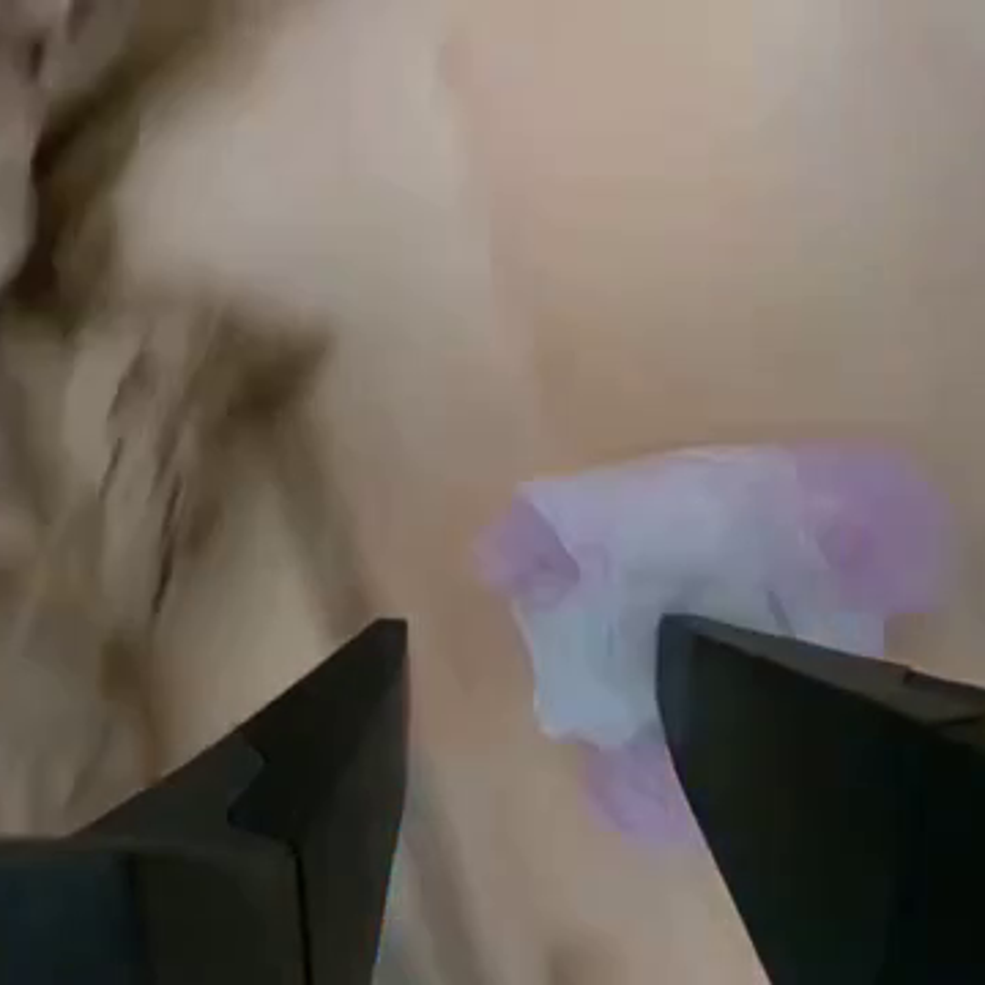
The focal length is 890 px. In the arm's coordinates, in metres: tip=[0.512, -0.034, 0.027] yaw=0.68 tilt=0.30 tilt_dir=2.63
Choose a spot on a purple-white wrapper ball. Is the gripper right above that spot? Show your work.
Purple-white wrapper ball: at (720, 592)
Where the gripper would land: (538, 615)
Offset right in the picture ≈ 0.025 m
Offset up in the picture ≈ 0.004 m
Picture right, in the arm's axes = (cos(yaw), sin(yaw)) = (cos(0.68), sin(0.68)) = (0.778, 0.629)
Picture up, in the arm's axes = (-sin(yaw), cos(yaw)) = (-0.629, 0.778)
Move = offset right × picture right + offset up × picture up = 0.025 × (0.778, 0.629) + 0.004 × (-0.629, 0.778) = (0.017, 0.019) m
Target = tip + move = (0.512, -0.034) + (0.017, 0.019) = (0.529, -0.015) m
Length of the move = √(0.017² + 0.019²) = 0.025 m
Lined up (within 0.02 m)? 0.025 ≥ 0.02, so no
